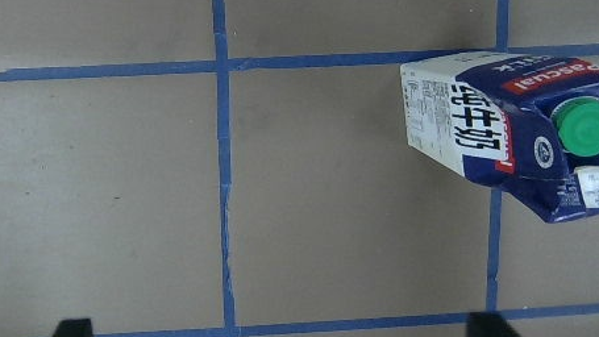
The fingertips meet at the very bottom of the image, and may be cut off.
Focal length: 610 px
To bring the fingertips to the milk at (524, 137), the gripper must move 16.0 cm to the right, 2.3 cm up and 20.0 cm forward.
